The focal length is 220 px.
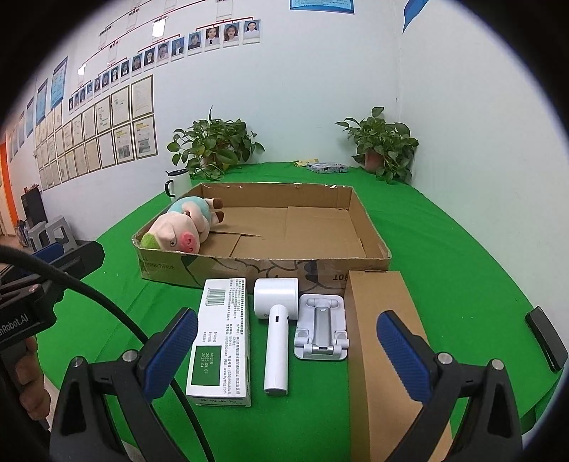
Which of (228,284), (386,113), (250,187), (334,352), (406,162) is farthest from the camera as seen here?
(386,113)

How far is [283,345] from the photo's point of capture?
0.223m

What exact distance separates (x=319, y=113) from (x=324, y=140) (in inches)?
6.87

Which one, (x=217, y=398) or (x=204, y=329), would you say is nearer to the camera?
(x=217, y=398)

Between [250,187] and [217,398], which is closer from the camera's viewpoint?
[217,398]

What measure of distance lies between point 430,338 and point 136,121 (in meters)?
1.951

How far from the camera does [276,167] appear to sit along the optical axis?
117.5cm

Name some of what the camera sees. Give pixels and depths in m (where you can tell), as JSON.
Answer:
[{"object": "shallow open cardboard box", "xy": [369, 227], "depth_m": 0.397}, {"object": "bench", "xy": [445, 249], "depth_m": 0.447}, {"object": "white-and-green carton", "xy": [221, 341], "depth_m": 0.217}, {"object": "grey-white folding phone stand", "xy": [322, 330], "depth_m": 0.252}, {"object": "plush pig", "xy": [181, 230], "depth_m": 0.349}, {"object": "long brown carton", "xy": [380, 355]}]

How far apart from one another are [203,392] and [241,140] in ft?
3.942

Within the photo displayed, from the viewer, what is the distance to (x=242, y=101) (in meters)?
1.106

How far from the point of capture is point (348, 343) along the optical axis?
0.237m

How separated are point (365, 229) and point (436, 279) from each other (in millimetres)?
183

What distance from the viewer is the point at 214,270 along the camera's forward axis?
1.027ft

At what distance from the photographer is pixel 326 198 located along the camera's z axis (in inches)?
23.33

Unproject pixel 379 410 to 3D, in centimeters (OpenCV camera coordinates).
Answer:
(7.6, 13.6, 13.0)

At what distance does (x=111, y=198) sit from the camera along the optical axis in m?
1.494

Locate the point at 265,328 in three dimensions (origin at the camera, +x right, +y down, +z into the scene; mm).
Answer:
(-29, 111, 279)

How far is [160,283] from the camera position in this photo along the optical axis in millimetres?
346
